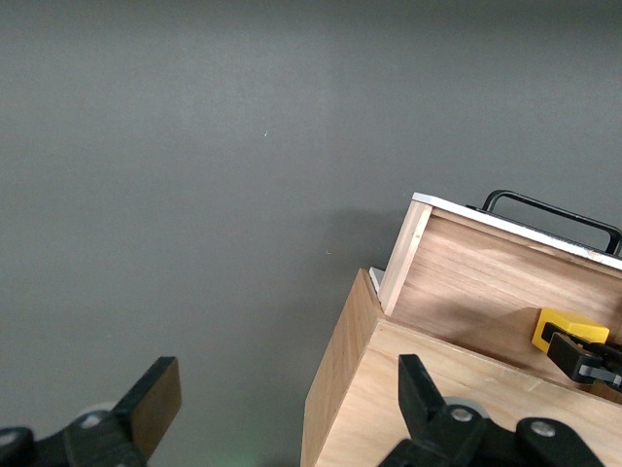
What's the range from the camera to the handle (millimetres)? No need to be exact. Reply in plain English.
Looks like 428 mm.
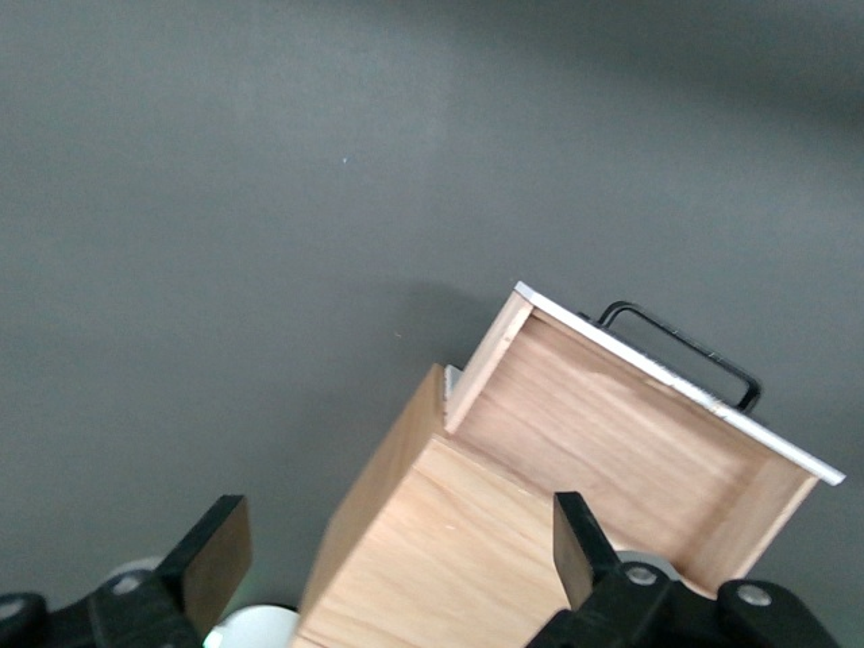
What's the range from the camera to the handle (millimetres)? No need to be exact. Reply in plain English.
Looks like 484 mm.
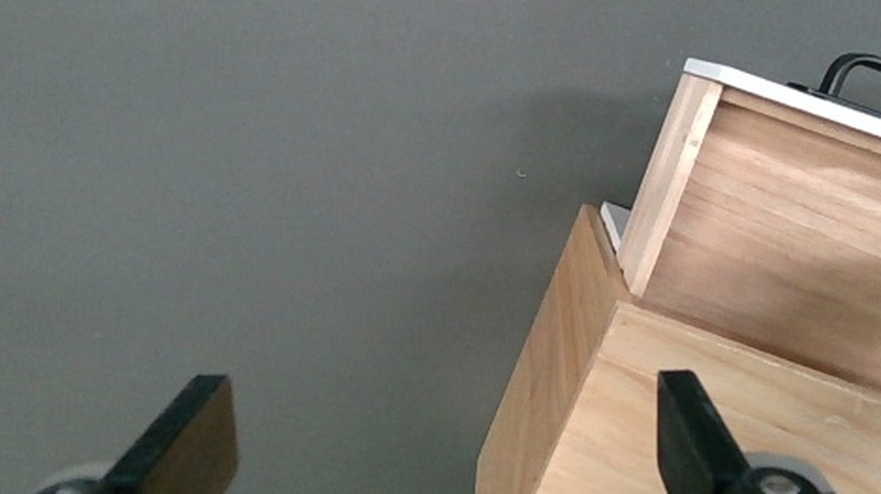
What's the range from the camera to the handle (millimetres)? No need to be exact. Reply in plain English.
Looks like 426 mm.
